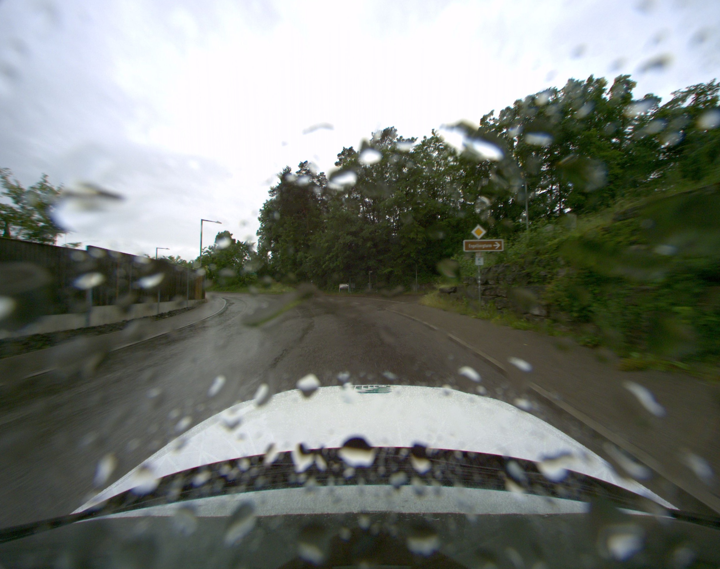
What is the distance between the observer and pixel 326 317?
39.7 feet

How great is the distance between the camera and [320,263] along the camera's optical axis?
3791 centimetres

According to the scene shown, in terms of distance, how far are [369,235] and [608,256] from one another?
29.2m

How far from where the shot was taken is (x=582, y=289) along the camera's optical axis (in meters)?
6.06

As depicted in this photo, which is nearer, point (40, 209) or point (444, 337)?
point (444, 337)

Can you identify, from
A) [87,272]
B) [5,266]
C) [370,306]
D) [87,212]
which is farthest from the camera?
[370,306]

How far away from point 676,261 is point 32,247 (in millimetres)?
14189

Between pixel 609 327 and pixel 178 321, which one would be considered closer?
pixel 609 327

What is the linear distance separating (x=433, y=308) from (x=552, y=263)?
272 inches

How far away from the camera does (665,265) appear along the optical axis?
14.8 ft

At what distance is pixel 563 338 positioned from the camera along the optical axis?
624 centimetres

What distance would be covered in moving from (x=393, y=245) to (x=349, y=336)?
22.5m

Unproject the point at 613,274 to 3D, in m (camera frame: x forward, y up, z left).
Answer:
(5.53, 0.16, -5.11)

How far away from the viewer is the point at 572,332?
20.0ft

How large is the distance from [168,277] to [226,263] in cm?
3774

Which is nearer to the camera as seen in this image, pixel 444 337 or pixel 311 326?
pixel 444 337

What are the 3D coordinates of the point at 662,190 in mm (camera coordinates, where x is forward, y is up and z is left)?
(5906, 2005, -6510)

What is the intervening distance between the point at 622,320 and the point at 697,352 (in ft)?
4.44

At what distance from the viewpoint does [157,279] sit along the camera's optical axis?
41.8 ft

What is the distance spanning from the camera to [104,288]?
953 centimetres

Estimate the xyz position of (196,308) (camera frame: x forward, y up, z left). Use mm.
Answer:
(15918, -1477, 9958)

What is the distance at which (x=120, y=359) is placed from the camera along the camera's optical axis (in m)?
10.1

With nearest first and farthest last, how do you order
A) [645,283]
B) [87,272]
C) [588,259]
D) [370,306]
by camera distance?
[645,283] < [588,259] < [87,272] < [370,306]
